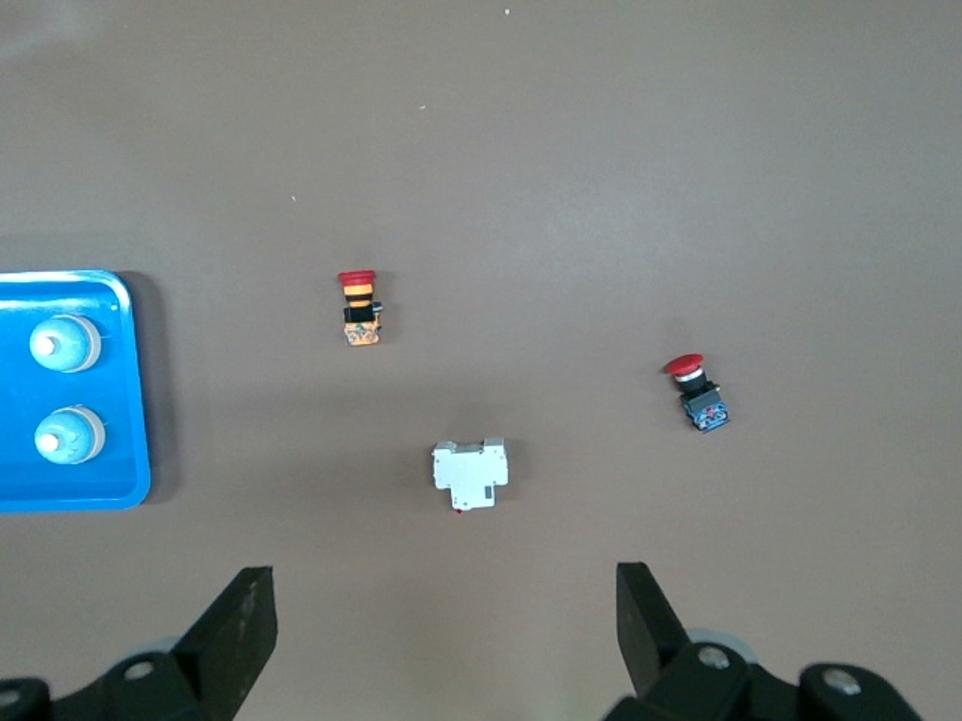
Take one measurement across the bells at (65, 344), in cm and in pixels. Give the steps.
Actual size ≈ 6.0 cm
Opposite edges: (65, 316), (65, 371)
Apparent size = 371 - 316 = 55 px
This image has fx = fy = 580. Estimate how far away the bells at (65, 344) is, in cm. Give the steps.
Depth = focal length · actual size / apparent size = 580 · 6.0 / 55 = 63.3 cm
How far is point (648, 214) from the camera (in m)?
0.61
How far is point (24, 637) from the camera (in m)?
0.70
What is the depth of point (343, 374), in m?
0.64
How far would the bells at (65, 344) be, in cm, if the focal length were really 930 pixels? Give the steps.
Depth = focal length · actual size / apparent size = 930 · 6.0 / 55 = 101.5 cm
